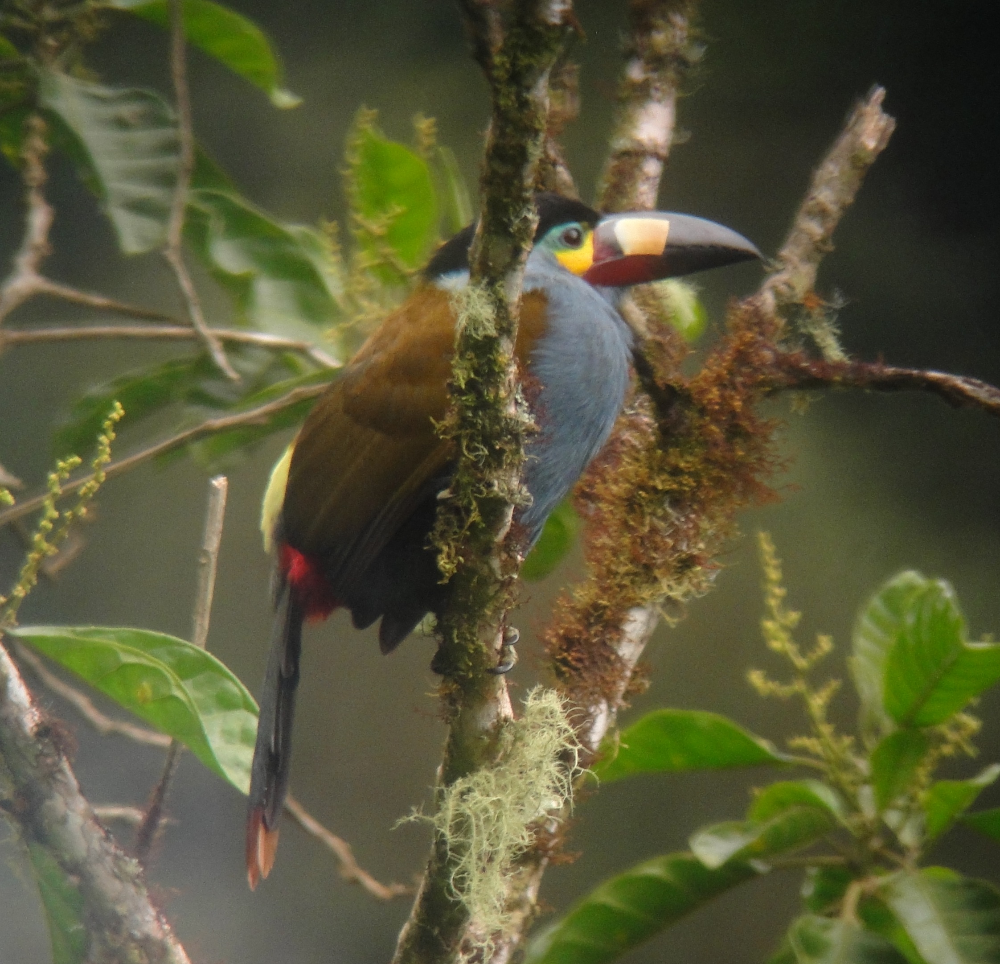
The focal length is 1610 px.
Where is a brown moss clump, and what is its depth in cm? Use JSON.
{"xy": [667, 495], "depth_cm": 83.0}
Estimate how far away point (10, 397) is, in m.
0.980
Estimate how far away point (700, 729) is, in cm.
88.7
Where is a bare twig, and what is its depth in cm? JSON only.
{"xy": [198, 640], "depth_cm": 83.5}
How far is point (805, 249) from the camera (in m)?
0.891
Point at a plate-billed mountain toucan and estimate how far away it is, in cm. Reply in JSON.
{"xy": [407, 464], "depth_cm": 79.7}
